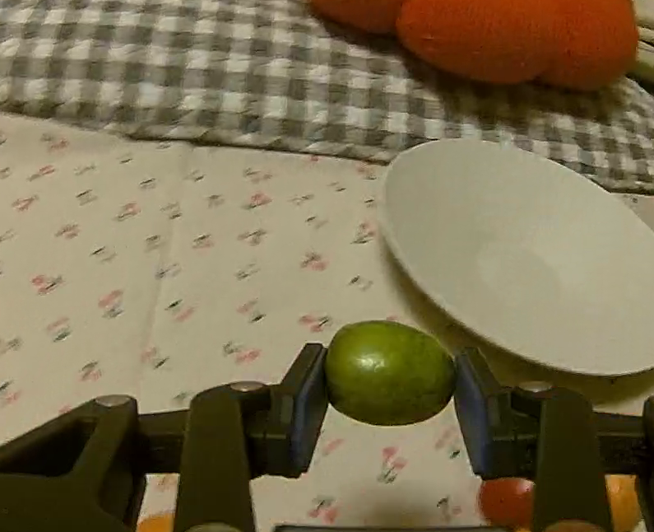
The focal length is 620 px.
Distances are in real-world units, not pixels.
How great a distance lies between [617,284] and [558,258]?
4.6cm

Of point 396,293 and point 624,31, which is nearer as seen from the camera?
point 396,293

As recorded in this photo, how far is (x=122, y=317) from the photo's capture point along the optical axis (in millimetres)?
310

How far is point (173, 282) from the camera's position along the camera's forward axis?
337 millimetres

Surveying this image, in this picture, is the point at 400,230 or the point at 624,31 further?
the point at 624,31

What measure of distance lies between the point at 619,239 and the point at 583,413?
35.1 centimetres

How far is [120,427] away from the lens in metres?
0.09

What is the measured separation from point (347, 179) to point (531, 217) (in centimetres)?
13.4

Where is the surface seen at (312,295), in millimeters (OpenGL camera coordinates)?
(-9, -17, -348)

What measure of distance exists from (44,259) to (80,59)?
16.9 cm

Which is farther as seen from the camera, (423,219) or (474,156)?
(474,156)

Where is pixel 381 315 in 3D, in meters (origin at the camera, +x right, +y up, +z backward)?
(0.030, -0.027, -0.339)

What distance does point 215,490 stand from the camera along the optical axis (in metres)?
0.07

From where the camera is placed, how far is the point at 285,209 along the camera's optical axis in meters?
0.40

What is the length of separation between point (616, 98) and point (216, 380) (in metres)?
0.47

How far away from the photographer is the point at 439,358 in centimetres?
14.7

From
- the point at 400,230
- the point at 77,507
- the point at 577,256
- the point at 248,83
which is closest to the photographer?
the point at 77,507

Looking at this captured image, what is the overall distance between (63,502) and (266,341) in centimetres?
25.1

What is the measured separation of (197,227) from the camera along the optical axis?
1.228 ft

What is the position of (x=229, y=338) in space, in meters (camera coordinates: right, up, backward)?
(-0.051, -0.038, -0.315)

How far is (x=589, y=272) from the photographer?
39.0 centimetres

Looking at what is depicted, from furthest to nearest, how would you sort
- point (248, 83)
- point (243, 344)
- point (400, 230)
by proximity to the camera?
point (248, 83), point (400, 230), point (243, 344)

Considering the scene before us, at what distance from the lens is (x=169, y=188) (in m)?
0.40
